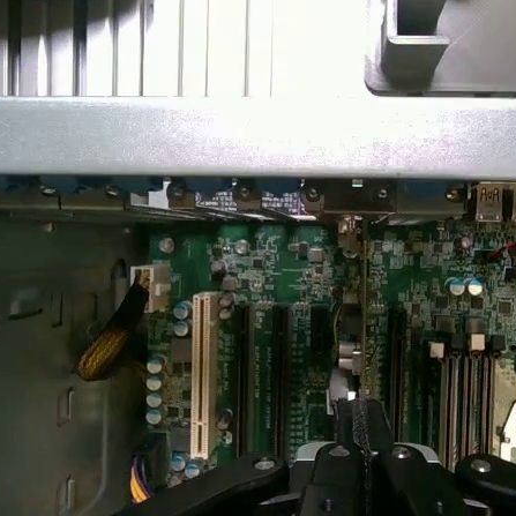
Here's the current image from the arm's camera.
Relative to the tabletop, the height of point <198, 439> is 17 millimeters.
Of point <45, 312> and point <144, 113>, point <144, 113> is higher.
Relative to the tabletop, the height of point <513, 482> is 161 millimeters.
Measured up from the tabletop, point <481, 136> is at 165 millimeters.
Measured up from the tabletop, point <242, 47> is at 0 millimeters.
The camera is 257 millimeters above the tabletop.
